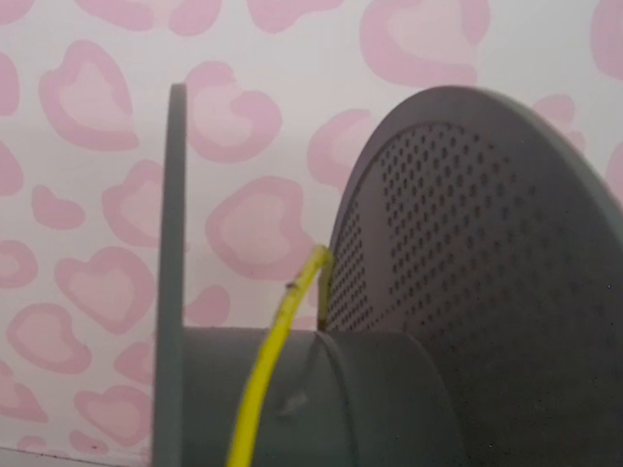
Estimate the distance that separates the spot at [200, 18] and the spot at [80, 153]. Use millimetres.
It's about 108 mm.
depth from camera for the spot at [559, 6]
Use millimetres.
Roughly 309 mm.
Which object, the spot at [5, 282] or the spot at [200, 18], has more distance to the camera?
The spot at [5, 282] is further.
From where this photo was taken, how far away is the spot at [145, 206] in millimetres?
It's about 354 mm away.
Please give distance of the spot at [559, 6] from the spot at [284, 86]. Use millimetres.
Estimated: 129 mm.
Determine the distance from the spot at [132, 144] to the spot at [145, 206]. Use millimetres.
Just about 40 mm.
Find out if the spot at [284, 86] is farther than 620 mm from the camera
Reply YES or NO.
NO
